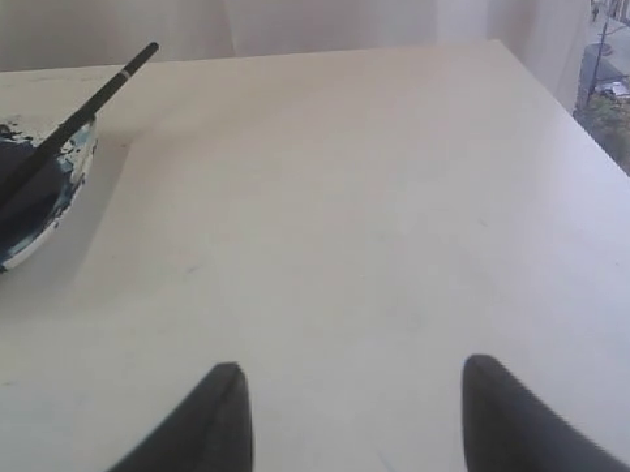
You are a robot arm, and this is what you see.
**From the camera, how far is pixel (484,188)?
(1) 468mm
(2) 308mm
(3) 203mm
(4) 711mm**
(1) 468mm

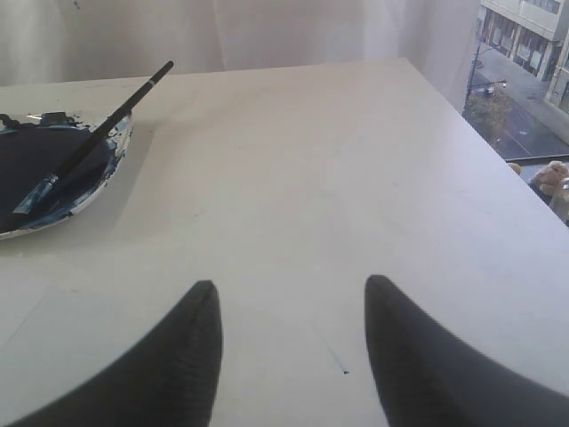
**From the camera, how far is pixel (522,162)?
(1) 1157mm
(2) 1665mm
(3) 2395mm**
(2) 1665mm

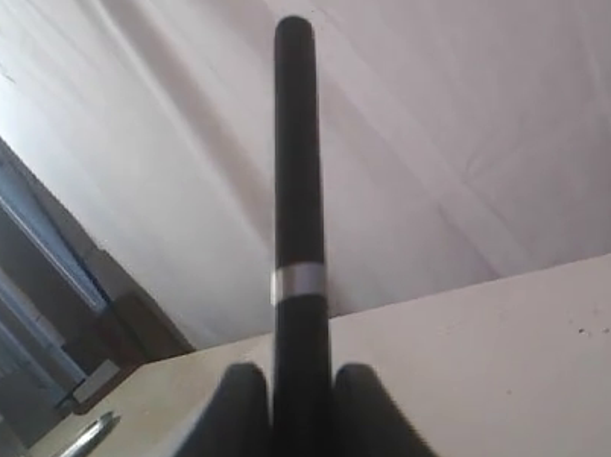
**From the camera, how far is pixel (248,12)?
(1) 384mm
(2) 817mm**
(2) 817mm

